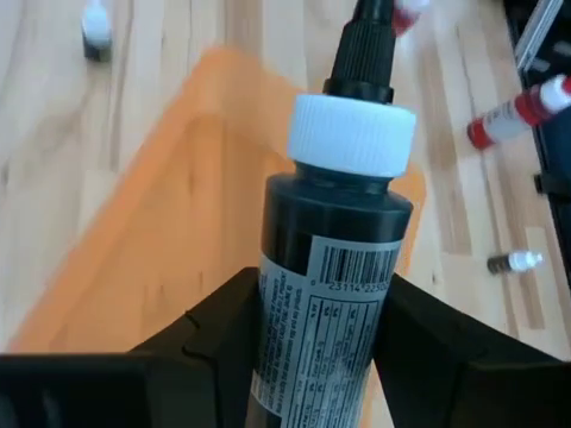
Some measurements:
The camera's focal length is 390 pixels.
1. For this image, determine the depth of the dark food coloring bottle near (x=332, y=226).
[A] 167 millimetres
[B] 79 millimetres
[B] 79 millimetres
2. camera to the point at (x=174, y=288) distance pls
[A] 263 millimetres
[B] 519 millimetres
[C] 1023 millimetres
[A] 263 millimetres
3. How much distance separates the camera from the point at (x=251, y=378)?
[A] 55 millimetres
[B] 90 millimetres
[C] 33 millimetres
[B] 90 millimetres
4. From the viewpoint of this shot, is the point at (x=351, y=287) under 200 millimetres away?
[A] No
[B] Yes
[B] Yes
